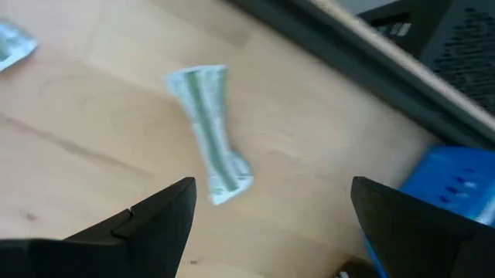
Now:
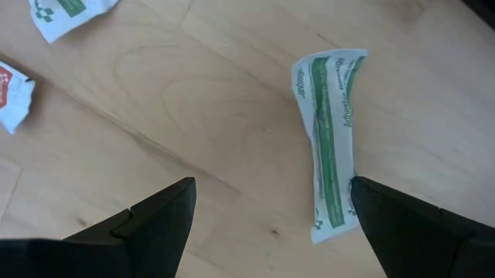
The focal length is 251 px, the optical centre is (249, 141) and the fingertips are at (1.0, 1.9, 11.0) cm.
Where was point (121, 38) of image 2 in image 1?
[42, 73]
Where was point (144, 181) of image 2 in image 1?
[76, 175]
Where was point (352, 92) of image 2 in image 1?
[223, 92]
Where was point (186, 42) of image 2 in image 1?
[90, 72]
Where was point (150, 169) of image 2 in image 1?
[80, 165]
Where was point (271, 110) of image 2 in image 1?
[162, 110]
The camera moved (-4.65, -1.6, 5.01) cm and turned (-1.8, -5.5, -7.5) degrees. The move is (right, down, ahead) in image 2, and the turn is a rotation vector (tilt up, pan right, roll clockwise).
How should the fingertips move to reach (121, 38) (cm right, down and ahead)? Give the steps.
Match in image 1: (42, 73)
Lens distortion: small
Corrected for the turn = (42, 73) rotated by (1.8, 5.5, 7.5) degrees = (88, 46)
Disparity in x = 88 - 121 = -33 px
Pixels from centre = 88 - 249 = -161 px
Depth = (focal length · move right - pixels from centre · move ahead) / disparity = (251 · (-4.65) - (-161) · 5.01) / (-33) = (-1167.15 - (-806.61)) / (-33) = -360.54 / (-33) = 10.9 cm
Right of the camera = (x - centre x) · depth / focal length = (121 - 249) · 10.9 / 251 = -5.6 cm
Down from the camera = (y - centre y) · depth / focal length = (38 - 141) · 10.9 / 251 = -4.5 cm
From the fingertips = (right, down, depth) - fingertips = (-5.6, -4.5, 10.9) - (1.0, 1.9, 11.0) = (-6.6, -6.4, -0.1) cm
Would closing now pinch that exact spot? no
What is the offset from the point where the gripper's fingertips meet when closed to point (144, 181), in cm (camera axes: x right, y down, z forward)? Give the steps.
Match in image 1: (76, 175)
Lens distortion: small
Corrected for the turn = (76, 175) rotated by (1.8, 5.5, 7.5) degrees = (108, 145)
Disparity in x = 108 - 144 = -36 px
Pixels from centre = 108 - 249 = -141 px
Depth = (focal length · move right - pixels from centre · move ahead) / disparity = (251 · (-4.65) - (-141) · 5.01) / (-36) = (-1167.15 - (-706.41)) / (-36) = -460.74 / (-36) = 12.8 cm
Right of the camera = (x - centre x) · depth / focal length = (144 - 249) · 12.8 / 251 = -5.4 cm
Down from the camera = (y - centre y) · depth / focal length = (181 - 141) · 12.8 / 251 = 2.0 cm
From the fingertips = (right, down, depth) - fingertips = (-5.4, 2.0, 12.8) - (1.0, 1.9, 11.0) = (-6.4, 0.1, 1.8) cm
Would closing now pinch that exact spot? no
